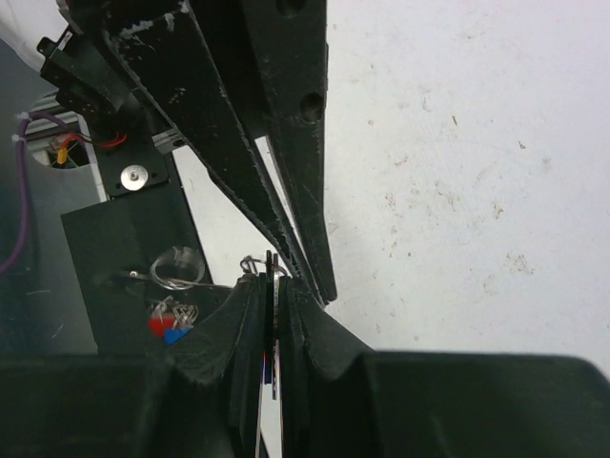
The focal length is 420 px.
distance camera to the spot at (505,254) (centimeters):
51
distance camera to the spot at (600,277) (centimeters):
52
distance camera to the spot at (191,254) (centimeters):
45
